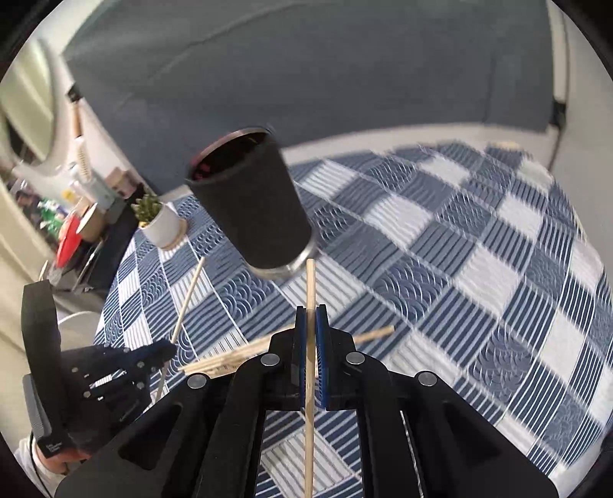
Between the spot at x=371, y=71 and the spot at x=125, y=364, the lens is nearest to the spot at x=125, y=364.
The distance of the spot at x=371, y=71 from the spot at x=489, y=354 is about forty-eight centimetres.
The depth of the spot at x=183, y=237 is forty-three centimetres.
In camera coordinates, the spot at x=489, y=354 has a depth of seventeen centimetres.
